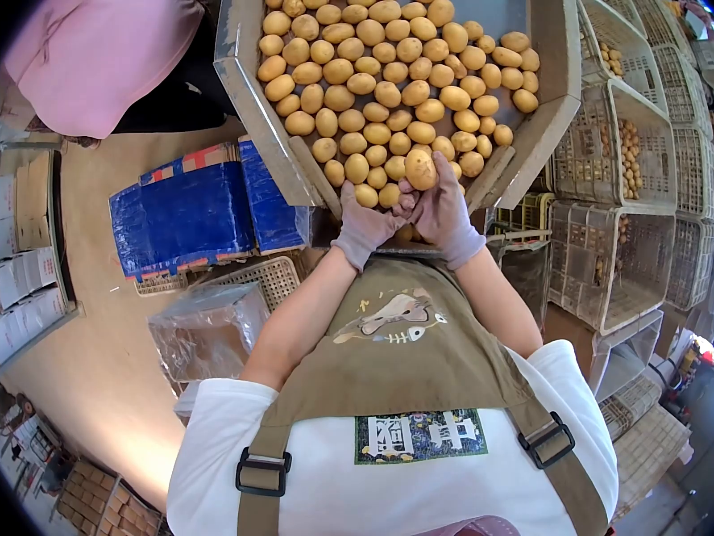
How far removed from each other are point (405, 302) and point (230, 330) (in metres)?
0.718

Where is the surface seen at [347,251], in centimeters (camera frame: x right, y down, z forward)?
(-1.5, -2.5, 41.0)

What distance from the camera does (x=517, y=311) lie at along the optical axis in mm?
318

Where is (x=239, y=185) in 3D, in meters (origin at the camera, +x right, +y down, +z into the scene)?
(-0.419, -0.288, 0.887)

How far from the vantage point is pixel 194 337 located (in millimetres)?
916

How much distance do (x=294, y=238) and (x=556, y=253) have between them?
0.862m

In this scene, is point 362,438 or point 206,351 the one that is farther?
point 206,351

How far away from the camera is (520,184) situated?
0.379m

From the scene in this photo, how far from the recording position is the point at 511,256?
2.689 feet

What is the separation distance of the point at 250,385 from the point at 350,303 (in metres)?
0.195

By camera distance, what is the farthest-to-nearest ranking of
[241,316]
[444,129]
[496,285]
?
[241,316], [444,129], [496,285]

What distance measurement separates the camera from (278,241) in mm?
859

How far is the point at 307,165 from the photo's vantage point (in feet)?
1.319

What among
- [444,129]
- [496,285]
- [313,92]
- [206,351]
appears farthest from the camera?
[206,351]

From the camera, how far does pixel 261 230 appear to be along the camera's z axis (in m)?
0.858

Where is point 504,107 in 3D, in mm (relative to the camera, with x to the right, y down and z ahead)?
(277, -309, 408)

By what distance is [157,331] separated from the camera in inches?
32.41

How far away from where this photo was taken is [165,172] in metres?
0.806

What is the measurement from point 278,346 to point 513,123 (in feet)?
1.878

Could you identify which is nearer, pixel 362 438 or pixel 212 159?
pixel 362 438

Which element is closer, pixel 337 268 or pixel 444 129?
pixel 337 268

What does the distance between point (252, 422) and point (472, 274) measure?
1.029ft

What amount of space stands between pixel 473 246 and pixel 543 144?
0.771 feet
